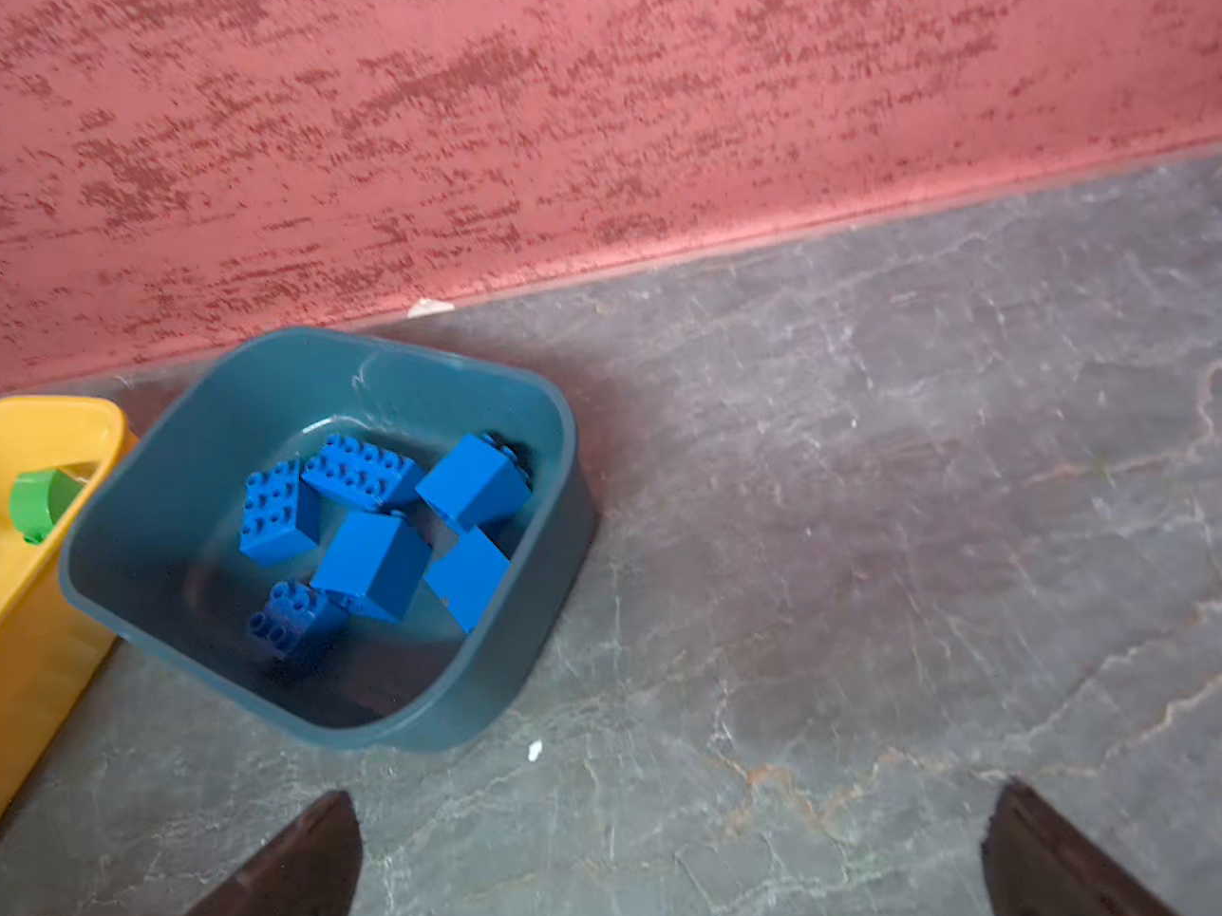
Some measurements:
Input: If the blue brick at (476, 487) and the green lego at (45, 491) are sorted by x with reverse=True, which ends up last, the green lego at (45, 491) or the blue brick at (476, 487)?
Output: the green lego
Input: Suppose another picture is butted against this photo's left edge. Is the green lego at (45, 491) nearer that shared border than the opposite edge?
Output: yes
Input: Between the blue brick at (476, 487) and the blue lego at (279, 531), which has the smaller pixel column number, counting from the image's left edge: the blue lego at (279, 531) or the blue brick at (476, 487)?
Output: the blue lego
